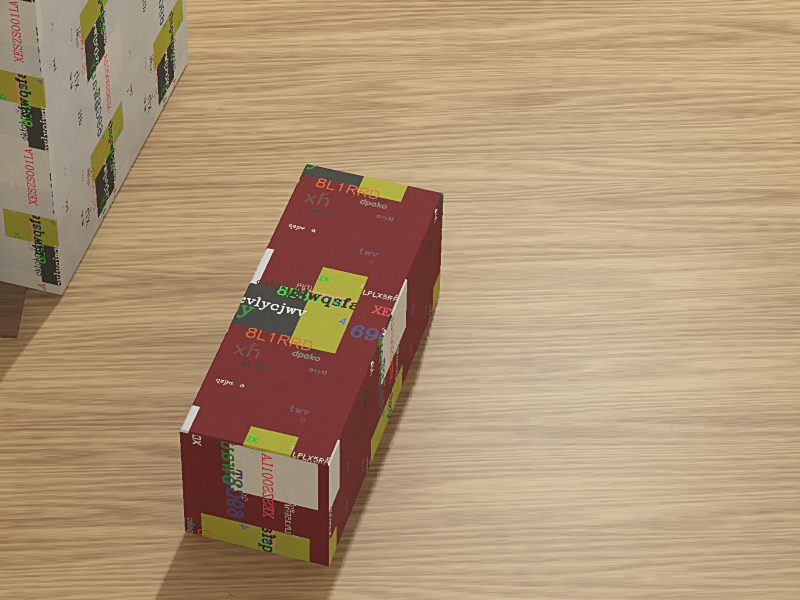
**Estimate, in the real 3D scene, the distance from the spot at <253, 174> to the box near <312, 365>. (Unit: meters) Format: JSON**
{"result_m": 0.23}

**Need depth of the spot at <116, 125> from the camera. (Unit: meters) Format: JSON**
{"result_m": 1.52}

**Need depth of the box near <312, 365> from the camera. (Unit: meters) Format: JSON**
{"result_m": 1.37}

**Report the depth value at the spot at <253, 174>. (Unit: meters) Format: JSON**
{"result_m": 1.57}

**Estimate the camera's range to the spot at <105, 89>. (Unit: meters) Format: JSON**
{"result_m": 1.49}

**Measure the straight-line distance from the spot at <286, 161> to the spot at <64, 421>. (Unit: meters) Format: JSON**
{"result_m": 0.22}

